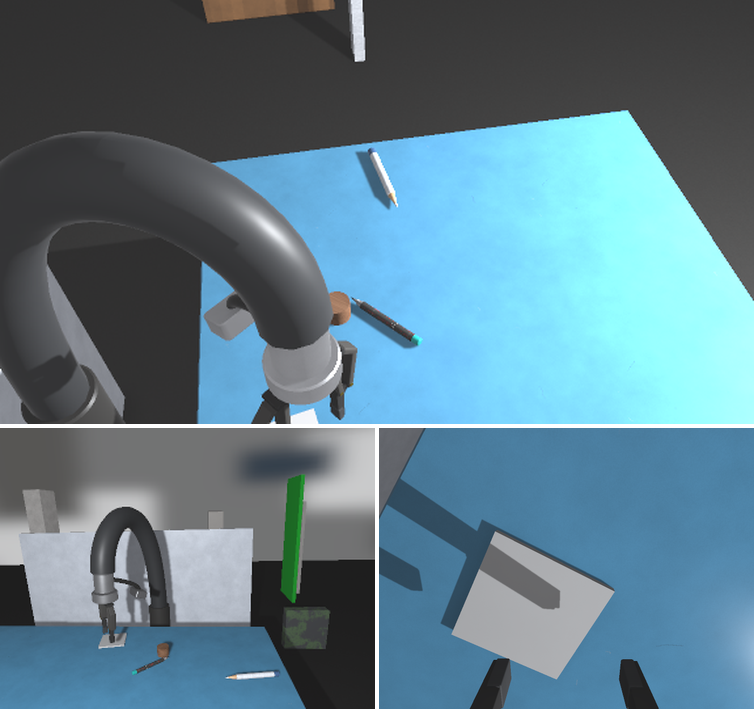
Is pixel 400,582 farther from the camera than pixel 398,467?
No.
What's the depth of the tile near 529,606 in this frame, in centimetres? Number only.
15.9
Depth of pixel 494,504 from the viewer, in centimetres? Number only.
14.2
